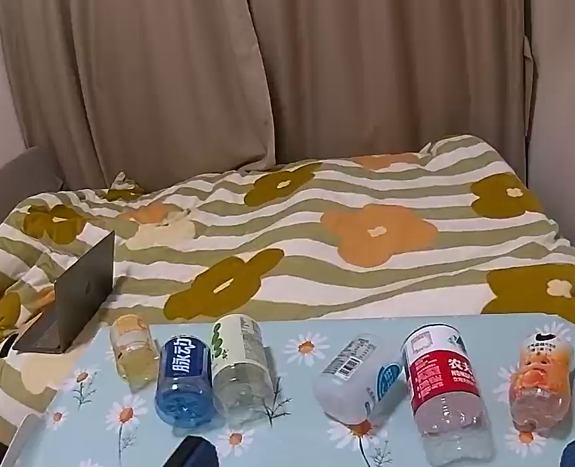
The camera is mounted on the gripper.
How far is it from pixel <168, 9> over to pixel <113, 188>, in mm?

~848 millimeters

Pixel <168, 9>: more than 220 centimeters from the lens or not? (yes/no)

No.

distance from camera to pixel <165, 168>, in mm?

About 1808 millimeters.

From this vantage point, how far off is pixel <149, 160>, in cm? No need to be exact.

I'd estimate 182 centimeters.

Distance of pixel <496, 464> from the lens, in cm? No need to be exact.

Roughly 28 centimeters.

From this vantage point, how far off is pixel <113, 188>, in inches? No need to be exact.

Looks like 73 inches.

